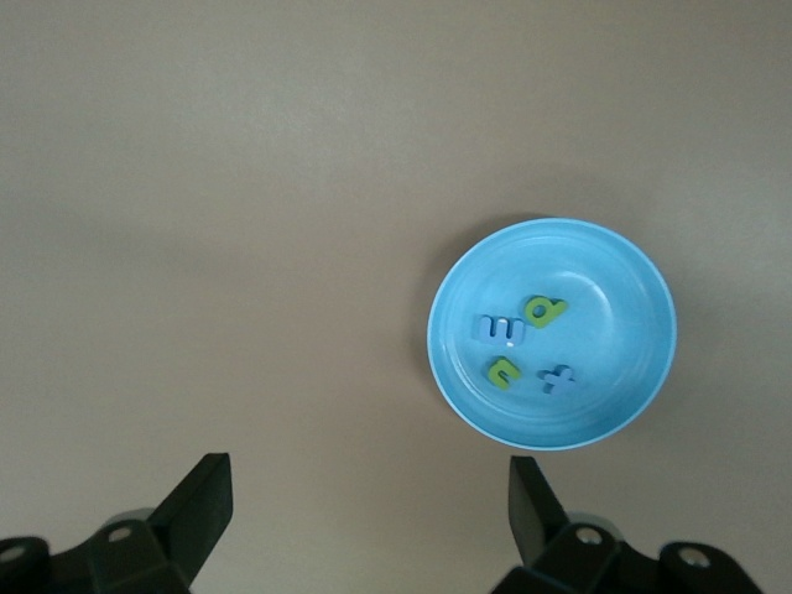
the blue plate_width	8 inches.
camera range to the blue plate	16 inches.
